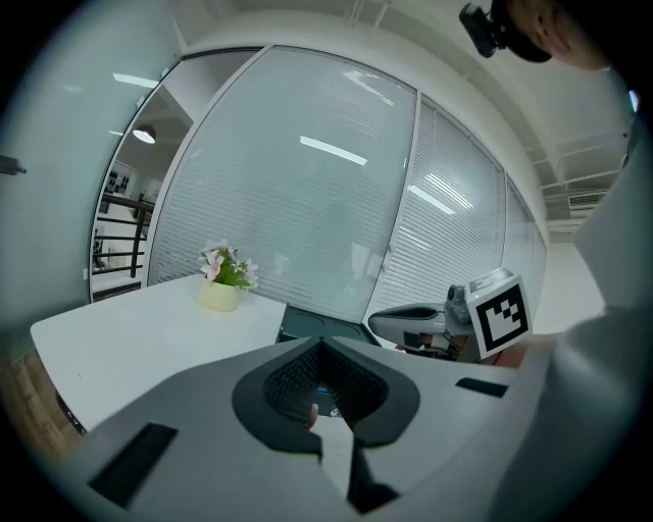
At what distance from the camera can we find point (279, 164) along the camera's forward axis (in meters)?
0.611

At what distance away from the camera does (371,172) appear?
0.667m

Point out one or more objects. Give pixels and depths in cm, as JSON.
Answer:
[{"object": "box", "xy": [317, 325], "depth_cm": 38.7}]

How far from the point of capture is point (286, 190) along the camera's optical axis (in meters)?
0.625

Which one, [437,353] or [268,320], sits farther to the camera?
[268,320]

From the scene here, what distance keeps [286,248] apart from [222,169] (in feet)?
1.606

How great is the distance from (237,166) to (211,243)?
416mm

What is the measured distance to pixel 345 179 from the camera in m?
0.653

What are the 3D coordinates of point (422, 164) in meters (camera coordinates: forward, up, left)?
(0.717, 0.555, -0.553)

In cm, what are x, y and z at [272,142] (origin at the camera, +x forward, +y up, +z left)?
(59.7, 56.0, 25.3)

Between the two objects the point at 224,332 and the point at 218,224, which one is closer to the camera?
the point at 224,332

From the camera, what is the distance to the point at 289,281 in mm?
656

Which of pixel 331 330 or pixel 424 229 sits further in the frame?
pixel 424 229

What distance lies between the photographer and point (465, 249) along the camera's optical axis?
785mm

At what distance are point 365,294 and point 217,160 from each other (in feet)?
3.138

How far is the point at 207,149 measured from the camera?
551mm

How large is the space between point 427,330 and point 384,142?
894 millimetres

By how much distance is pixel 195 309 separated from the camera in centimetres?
34.0
